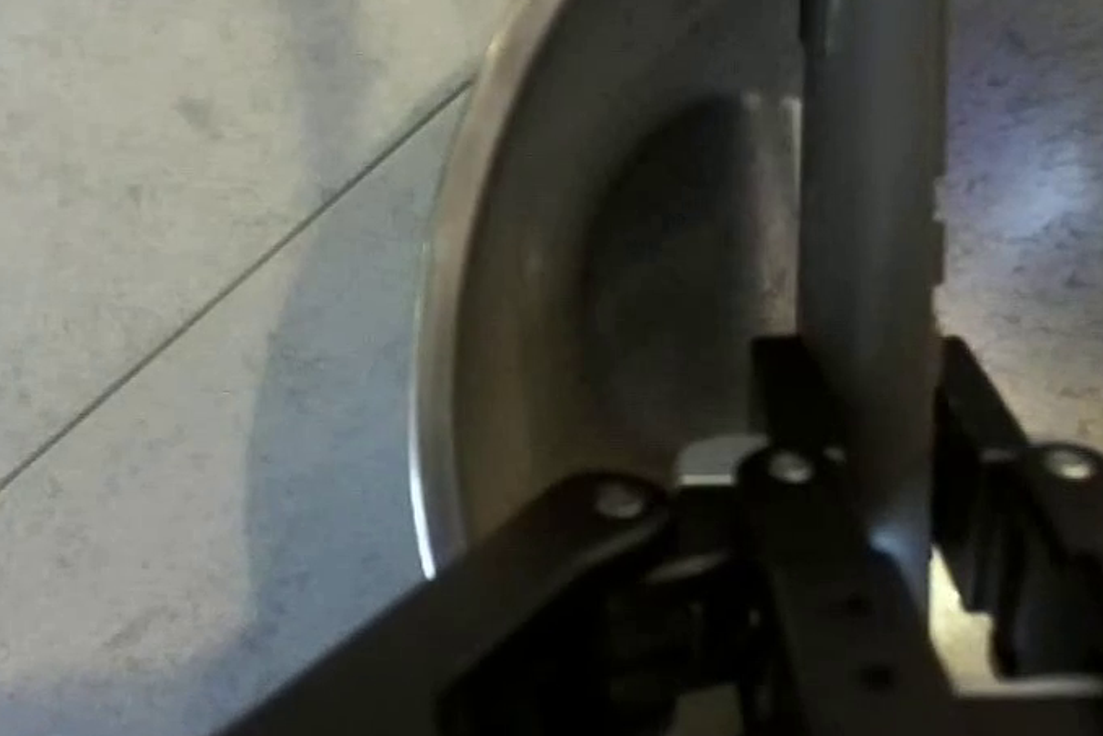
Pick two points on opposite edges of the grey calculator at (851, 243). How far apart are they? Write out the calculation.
Physical span ≈ 1.9 cm
Edges: (799, 242), (942, 245)
Apparent span = √((942 − 799)² + (245 − 242)²) = 143 px
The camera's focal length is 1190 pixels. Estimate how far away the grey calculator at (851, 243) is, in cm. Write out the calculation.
Depth = focal length × physical span ÷ apparent span = 1190 × 1.9 ÷ 143 = 15.8 cm
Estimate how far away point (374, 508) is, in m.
0.228
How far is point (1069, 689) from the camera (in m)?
0.097
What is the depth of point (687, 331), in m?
0.236
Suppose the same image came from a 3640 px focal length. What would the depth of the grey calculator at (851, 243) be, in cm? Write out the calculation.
Depth = focal length × physical span ÷ apparent span = 3640 × 1.9 ÷ 143 = 48.4 cm
